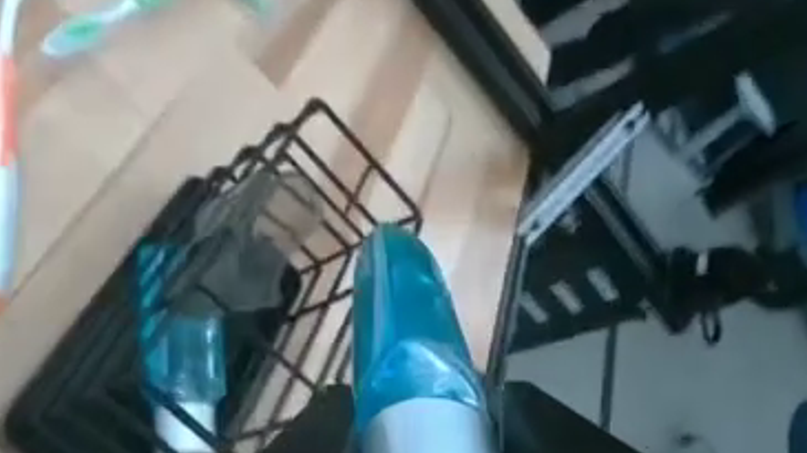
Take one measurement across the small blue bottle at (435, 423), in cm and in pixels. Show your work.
Real size ≈ 1.8 cm
Edge pixels: (357, 423), (491, 423)
Apparent size = 491 - 357 = 134 px
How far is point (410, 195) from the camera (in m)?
0.51
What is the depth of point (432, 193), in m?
0.53
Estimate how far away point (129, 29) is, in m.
0.37
